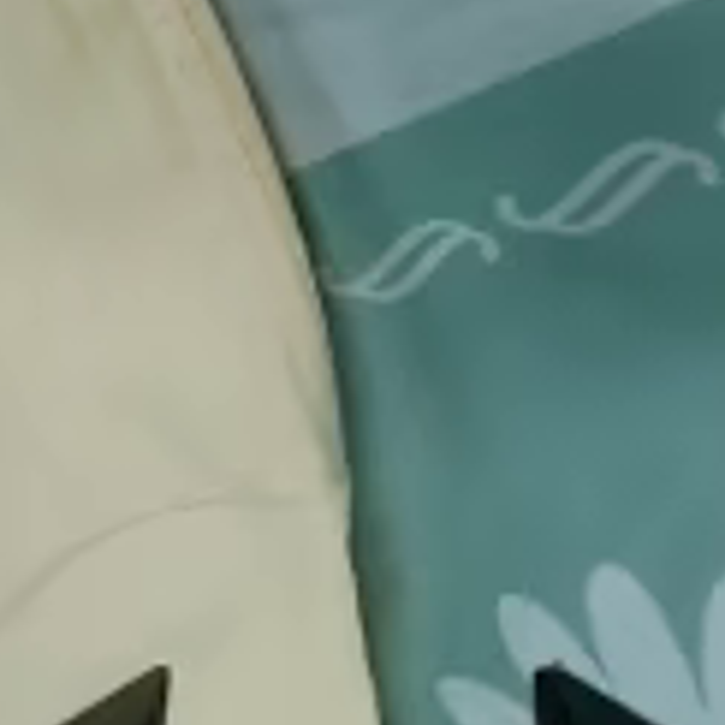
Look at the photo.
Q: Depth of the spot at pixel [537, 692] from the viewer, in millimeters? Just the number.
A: 191
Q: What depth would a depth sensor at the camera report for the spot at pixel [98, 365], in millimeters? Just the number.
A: 269
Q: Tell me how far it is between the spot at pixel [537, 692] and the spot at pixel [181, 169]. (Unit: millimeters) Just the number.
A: 110
